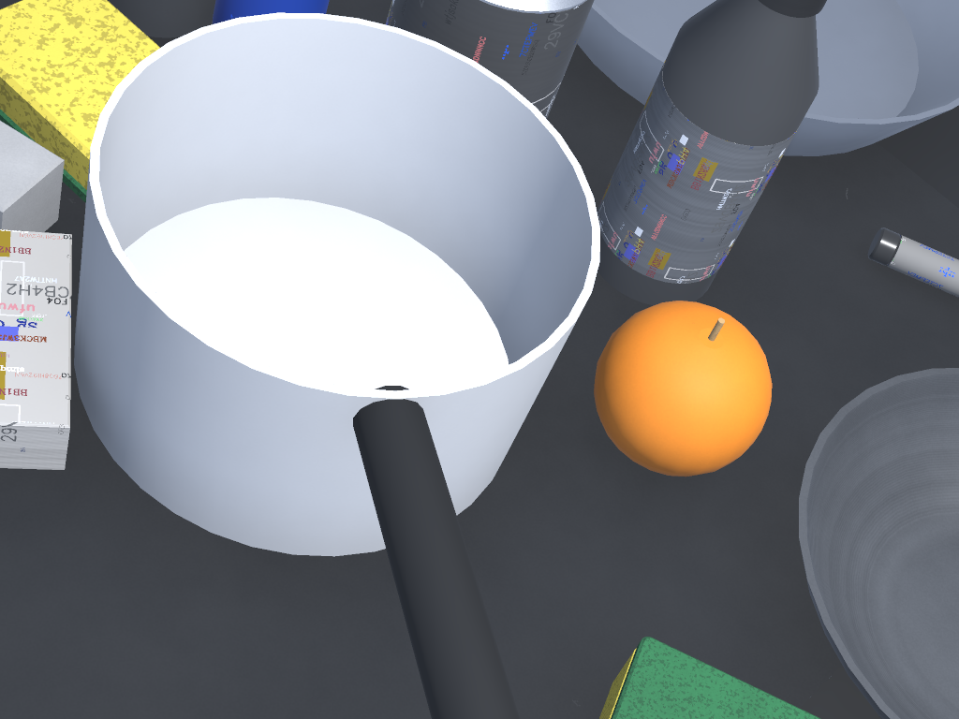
- Straight-line distance, the surface at (597, 550) to the pot at (338, 273)?
- About 0.147 meters apart.
- distance from the surface at (274, 359) to the surface at (173, 372)?
- That's roughly 0.102 meters.
- Give me the range from the camera to the pot at (338, 273).
- The depth is 0.663 meters.
- Estimate the true distance between the surface at (194, 164) and the surface at (814, 415).
- About 0.262 meters.
- Tell me how much more distant the surface at (597, 550) is than the surface at (173, 372).
- The gap is 0.090 meters.
